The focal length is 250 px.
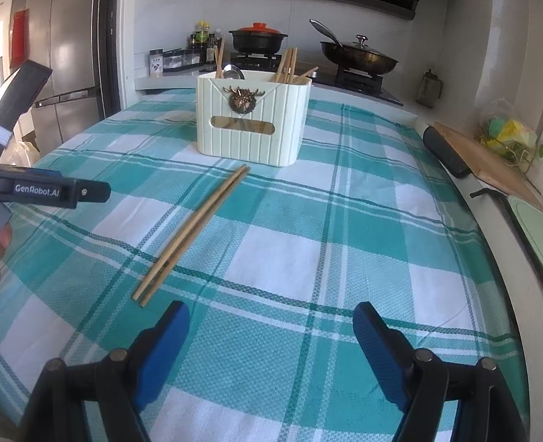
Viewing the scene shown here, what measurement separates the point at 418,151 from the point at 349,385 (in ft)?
1.877

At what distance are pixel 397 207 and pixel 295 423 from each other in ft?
0.961

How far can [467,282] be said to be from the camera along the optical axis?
0.720ft

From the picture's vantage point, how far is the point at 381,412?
124 mm

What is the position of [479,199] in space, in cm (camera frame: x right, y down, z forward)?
(33.1, -4.1, 29.5)

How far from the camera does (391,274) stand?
22.4 centimetres

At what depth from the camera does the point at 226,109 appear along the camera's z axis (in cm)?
32.4

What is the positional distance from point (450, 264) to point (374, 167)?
0.215 metres

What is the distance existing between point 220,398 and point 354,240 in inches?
7.89

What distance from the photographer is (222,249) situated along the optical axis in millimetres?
232

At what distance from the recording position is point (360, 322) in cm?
10.3

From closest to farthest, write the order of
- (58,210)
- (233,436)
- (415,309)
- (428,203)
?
(233,436), (415,309), (58,210), (428,203)

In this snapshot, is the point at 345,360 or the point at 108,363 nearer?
the point at 108,363

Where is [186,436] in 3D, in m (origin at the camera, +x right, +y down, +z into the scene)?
(-0.053, 0.131, 0.104)

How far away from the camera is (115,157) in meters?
0.359

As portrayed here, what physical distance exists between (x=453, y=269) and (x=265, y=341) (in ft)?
0.763

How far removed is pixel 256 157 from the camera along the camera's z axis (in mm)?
361

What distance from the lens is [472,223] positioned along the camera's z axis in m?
0.301

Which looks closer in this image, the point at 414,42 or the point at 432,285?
the point at 432,285

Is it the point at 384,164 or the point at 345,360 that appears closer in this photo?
the point at 345,360

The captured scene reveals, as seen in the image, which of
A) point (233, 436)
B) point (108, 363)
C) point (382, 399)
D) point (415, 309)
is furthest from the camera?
point (415, 309)

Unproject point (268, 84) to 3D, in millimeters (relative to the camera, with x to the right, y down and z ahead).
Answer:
(-3, -177, 290)

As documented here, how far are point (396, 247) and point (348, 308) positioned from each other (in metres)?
0.108
